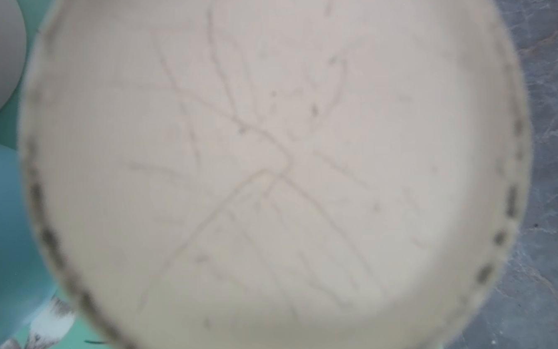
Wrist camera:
### Can you tell how much farther the camera is from point (548,122) than from point (62,305)?
0.057 m

### Which is farther out, point (77,323) or point (538,320)?
Point (538,320)

### Check: point (522,63) nearer than 0.3 m to camera? Reply YES or NO.
YES

### Tell me the distance from the viewpoint to point (48,5).
0.110 m

### What's the depth to point (533,76)?
0.172 m

### Could you work out the distance between point (548,122) and point (48,5)?
0.269 m

